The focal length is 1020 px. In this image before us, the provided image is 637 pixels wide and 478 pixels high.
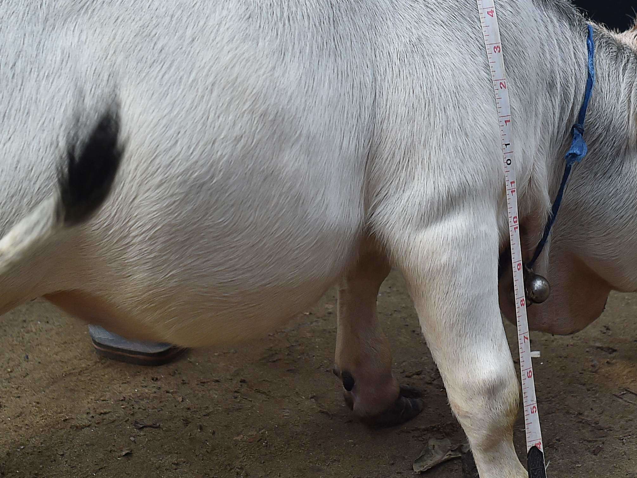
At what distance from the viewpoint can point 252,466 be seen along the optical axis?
287 cm

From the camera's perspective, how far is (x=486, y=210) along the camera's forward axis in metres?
2.30

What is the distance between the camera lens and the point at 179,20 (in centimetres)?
211

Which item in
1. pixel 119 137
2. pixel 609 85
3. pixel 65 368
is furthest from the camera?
pixel 65 368

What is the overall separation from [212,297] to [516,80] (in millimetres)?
871

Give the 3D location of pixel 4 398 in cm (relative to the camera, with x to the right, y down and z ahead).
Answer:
(-94, 47, 315)

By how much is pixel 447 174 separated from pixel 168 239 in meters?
0.62

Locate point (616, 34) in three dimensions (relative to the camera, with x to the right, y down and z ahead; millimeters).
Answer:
(820, -562, 2743)

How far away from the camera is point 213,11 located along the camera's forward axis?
2.13 m

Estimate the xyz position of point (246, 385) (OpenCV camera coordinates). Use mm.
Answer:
(-224, 459, 3255)

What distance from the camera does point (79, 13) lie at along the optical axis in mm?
2099

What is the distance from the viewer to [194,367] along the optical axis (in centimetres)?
336

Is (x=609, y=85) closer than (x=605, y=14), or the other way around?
(x=609, y=85)

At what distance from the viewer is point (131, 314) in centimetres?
230

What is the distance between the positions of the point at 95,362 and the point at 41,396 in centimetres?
24

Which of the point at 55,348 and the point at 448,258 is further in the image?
the point at 55,348

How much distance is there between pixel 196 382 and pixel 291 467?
54 cm

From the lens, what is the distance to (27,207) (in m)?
2.02

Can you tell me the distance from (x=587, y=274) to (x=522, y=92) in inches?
28.4

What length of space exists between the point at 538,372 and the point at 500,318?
102cm

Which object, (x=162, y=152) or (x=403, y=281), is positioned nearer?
(x=162, y=152)

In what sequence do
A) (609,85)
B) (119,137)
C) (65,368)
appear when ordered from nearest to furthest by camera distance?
(119,137), (609,85), (65,368)

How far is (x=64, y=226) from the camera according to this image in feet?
6.66
